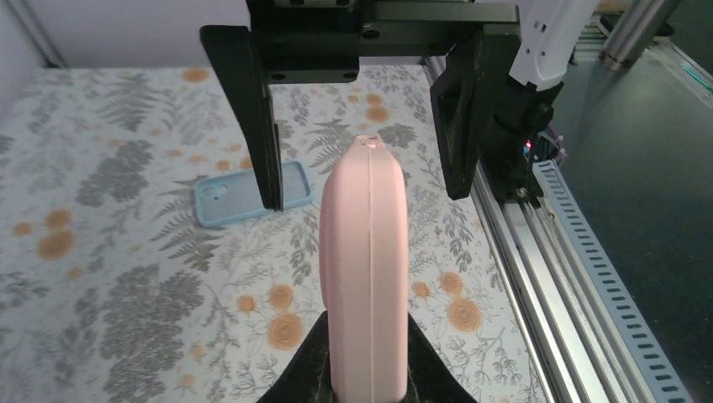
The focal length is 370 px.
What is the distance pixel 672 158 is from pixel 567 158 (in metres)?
0.184

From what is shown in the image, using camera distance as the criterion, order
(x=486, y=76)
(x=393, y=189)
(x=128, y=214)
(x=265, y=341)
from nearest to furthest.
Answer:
(x=393, y=189) → (x=486, y=76) → (x=265, y=341) → (x=128, y=214)

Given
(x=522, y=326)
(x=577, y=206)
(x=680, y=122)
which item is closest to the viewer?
(x=522, y=326)

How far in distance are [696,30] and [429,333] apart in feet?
3.265

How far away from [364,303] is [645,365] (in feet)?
1.583

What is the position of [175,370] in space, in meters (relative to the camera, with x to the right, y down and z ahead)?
(-0.184, 0.172, 0.364)

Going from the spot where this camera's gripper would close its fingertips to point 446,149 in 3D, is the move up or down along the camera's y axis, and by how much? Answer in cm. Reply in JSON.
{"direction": "up", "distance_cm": 6.2}

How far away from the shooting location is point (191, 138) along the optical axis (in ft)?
1.841

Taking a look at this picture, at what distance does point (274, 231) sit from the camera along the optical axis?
0.471 metres

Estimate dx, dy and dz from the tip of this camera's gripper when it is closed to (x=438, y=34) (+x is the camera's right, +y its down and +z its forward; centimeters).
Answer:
(3.5, -11.1, 7.1)

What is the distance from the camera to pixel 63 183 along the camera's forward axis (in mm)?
495

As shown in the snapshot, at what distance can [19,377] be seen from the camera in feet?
1.154

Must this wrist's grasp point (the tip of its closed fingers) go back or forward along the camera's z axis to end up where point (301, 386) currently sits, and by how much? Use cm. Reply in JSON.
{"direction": "back", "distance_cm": 3.7}

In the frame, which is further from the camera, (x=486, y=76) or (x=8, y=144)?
(x=8, y=144)

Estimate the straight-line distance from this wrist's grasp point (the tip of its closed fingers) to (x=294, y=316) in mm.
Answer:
333

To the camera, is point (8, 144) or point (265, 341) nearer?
point (265, 341)

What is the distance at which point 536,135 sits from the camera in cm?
49.9

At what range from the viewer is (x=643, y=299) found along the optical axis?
0.439 meters

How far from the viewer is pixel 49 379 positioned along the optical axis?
35.2 cm

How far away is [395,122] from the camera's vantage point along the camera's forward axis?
0.613 meters

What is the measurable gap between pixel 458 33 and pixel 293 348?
34.0 centimetres

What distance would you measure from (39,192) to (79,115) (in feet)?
0.516

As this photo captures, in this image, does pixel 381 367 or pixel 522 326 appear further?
pixel 522 326

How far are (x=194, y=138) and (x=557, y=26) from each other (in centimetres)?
50.4

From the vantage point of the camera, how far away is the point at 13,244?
1.428ft

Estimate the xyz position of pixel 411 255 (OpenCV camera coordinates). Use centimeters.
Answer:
(6.8, 7.0, 46.2)

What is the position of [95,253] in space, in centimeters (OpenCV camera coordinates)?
(-31.7, 6.5, 43.5)
